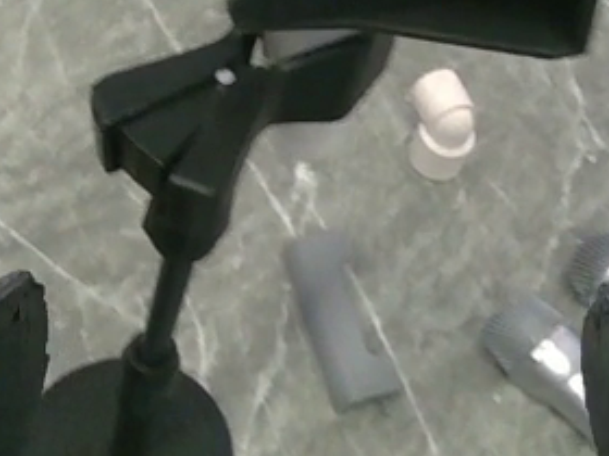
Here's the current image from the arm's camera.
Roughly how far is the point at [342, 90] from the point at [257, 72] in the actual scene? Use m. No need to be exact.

0.03m.

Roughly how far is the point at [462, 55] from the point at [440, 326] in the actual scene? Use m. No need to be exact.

0.22m.

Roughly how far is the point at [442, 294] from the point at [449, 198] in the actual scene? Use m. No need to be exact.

0.07m.

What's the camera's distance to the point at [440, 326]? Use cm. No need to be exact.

56cm.

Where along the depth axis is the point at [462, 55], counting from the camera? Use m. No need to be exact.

0.68m.

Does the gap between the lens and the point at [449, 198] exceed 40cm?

Yes.

